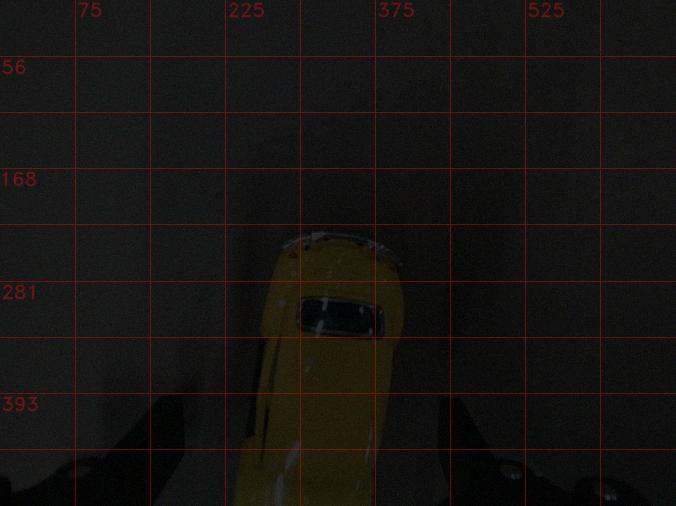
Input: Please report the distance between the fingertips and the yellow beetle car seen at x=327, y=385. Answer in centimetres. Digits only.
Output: 5.1
